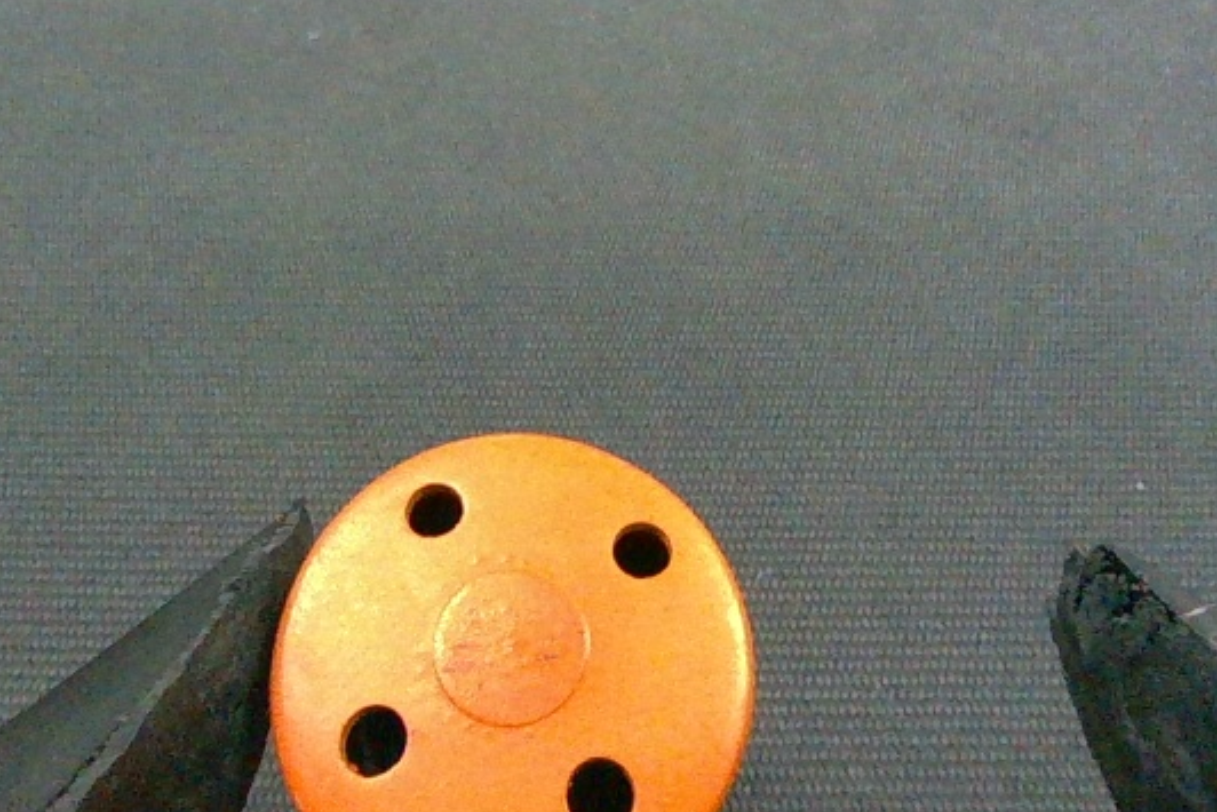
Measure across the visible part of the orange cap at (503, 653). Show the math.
True size ~ 4.2 cm
Edges: (275, 653), (751, 653)
Apparent size = 751 - 275 = 476 px
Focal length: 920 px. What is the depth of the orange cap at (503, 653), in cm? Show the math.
Distance from the camera = focal length * true size / apparent size = 920 * 4.2 / 476 = 8.1 cm
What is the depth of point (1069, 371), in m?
0.197
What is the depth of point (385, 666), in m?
0.080
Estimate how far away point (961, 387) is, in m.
0.194
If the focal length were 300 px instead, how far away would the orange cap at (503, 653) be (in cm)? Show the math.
Distance from the camera = focal length * true size / apparent size = 300 * 4.2 / 476 = 2.6 cm
